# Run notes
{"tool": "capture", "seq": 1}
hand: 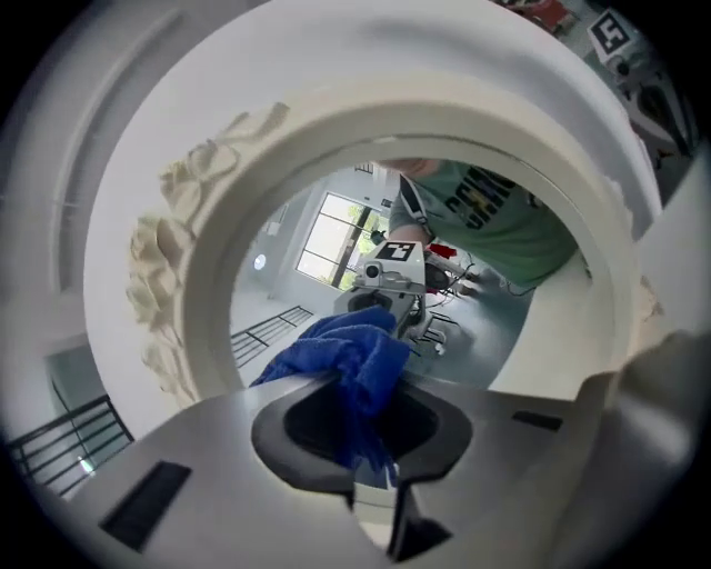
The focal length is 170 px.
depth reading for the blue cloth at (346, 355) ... 0.09 meters
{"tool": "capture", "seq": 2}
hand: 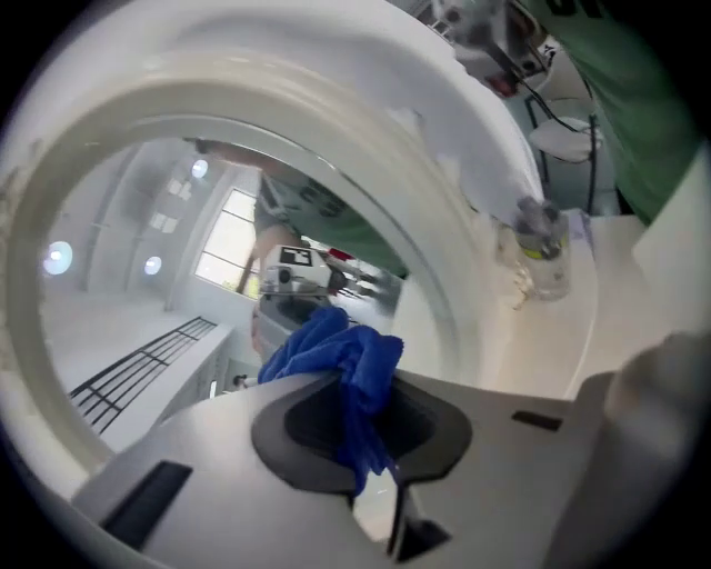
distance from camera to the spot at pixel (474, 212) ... 0.17 meters
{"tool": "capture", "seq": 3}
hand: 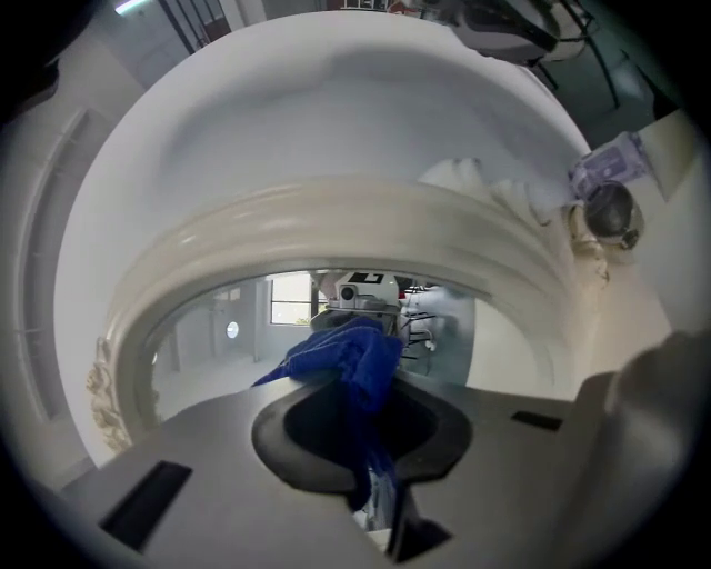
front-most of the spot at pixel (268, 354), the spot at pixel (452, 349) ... the spot at pixel (452, 349)
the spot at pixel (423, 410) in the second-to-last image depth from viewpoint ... 0.06 meters
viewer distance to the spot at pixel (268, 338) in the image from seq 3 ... 4.84 meters
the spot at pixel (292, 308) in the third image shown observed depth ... 5.04 meters
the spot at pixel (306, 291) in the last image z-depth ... 5.11 meters
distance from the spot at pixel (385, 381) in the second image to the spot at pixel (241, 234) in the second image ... 5.39 meters
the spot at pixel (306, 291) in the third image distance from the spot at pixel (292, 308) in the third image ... 0.68 meters
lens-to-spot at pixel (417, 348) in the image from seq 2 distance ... 0.47 meters
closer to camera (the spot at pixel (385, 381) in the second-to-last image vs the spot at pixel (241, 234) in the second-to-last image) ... the spot at pixel (385, 381) in the second-to-last image
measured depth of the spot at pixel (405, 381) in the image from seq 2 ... 0.08 meters
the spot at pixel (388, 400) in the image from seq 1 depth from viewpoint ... 0.08 meters
